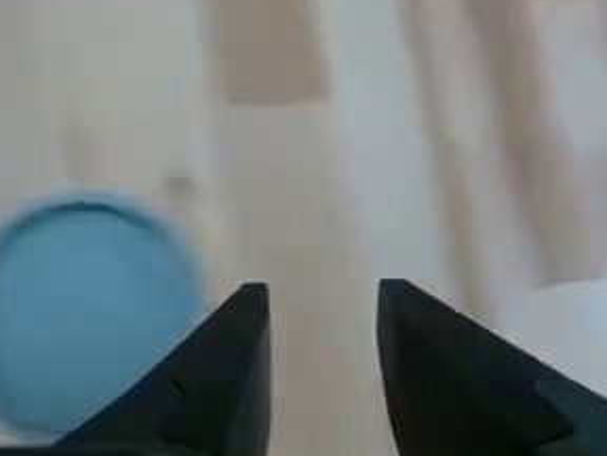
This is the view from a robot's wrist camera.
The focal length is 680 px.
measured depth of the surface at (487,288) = 0.241 m
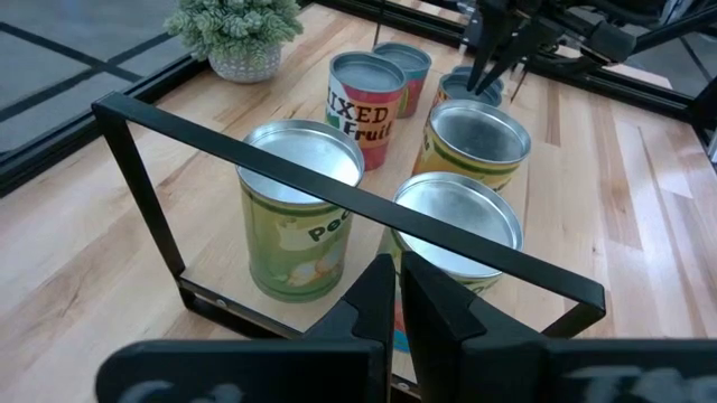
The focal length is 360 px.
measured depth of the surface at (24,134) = 1.546 m
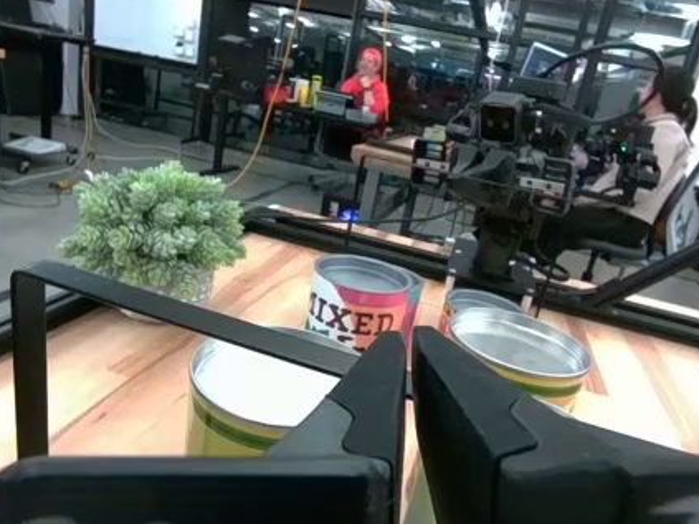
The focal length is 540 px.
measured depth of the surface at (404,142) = 2.401 m
